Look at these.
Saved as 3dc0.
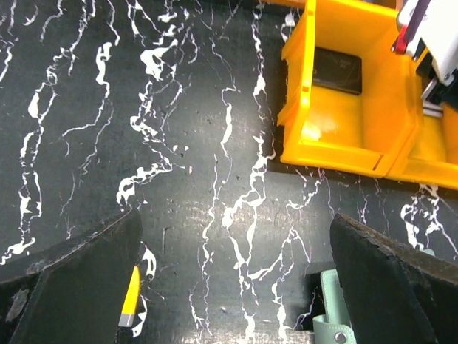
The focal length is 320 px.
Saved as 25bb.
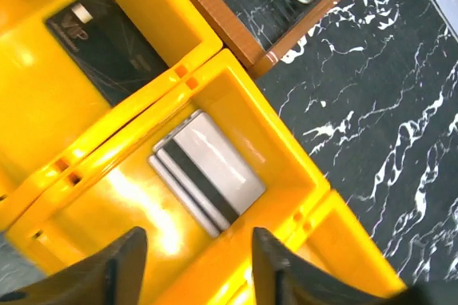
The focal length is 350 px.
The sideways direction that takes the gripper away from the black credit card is right.
